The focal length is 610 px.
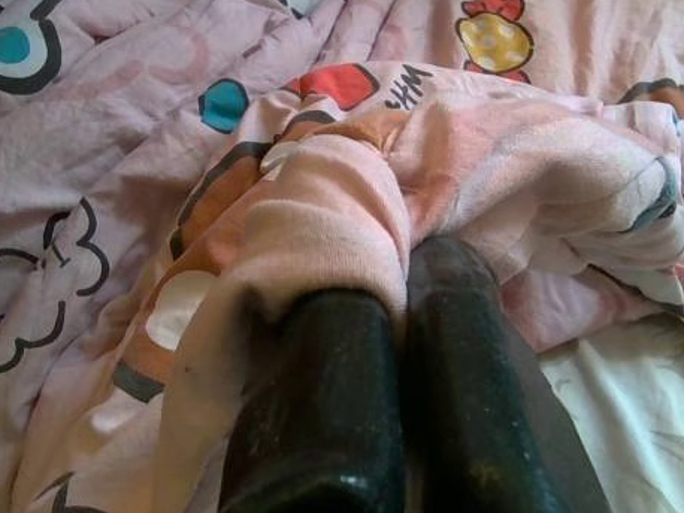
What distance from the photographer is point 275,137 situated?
1.125ft

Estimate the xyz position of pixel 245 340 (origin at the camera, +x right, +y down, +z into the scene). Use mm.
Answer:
(-12, 11, 76)

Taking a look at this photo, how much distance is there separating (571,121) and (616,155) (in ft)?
0.033

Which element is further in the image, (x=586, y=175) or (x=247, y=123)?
(x=247, y=123)

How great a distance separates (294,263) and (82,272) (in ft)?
1.039

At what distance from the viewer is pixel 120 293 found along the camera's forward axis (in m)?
0.352

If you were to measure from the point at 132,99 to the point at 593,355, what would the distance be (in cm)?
32.5

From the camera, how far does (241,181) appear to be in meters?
0.337

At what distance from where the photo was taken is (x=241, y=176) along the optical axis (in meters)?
0.338

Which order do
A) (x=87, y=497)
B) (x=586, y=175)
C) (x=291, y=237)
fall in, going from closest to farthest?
(x=291, y=237)
(x=586, y=175)
(x=87, y=497)

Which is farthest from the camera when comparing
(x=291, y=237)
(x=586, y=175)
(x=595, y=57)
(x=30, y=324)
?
(x=595, y=57)

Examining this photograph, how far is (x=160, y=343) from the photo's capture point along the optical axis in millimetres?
273

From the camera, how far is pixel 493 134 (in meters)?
0.102

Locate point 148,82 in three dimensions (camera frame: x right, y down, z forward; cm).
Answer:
(-12.6, -11.2, 38.5)

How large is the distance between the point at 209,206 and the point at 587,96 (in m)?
0.323

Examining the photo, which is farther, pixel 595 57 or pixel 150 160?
pixel 595 57

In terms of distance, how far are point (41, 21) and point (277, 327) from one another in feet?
1.297

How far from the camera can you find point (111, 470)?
0.794 feet

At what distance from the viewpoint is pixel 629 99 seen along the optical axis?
1.536 feet

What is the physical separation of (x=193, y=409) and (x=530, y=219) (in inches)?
2.60

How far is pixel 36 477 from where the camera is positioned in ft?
1.063

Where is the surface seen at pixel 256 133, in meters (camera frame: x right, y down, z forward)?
(-0.051, -0.072, 0.350)

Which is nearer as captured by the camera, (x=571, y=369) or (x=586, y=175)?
(x=586, y=175)
